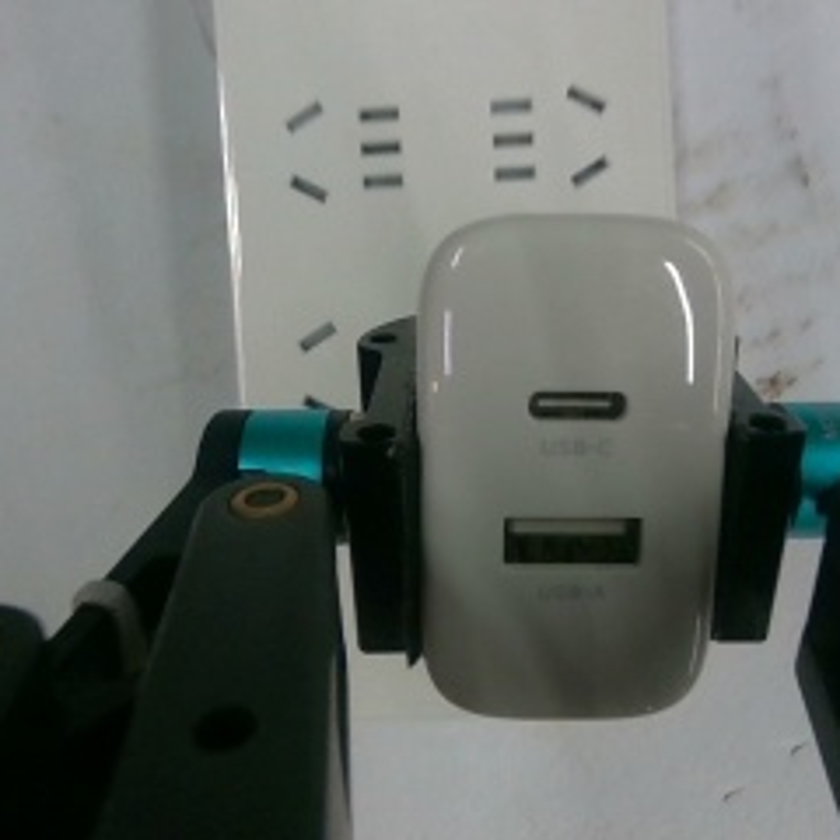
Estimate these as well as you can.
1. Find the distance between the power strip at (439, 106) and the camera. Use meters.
0.144 meters
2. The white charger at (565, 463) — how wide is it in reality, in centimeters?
3.4 centimeters
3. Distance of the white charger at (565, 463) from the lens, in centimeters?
8.6 centimeters
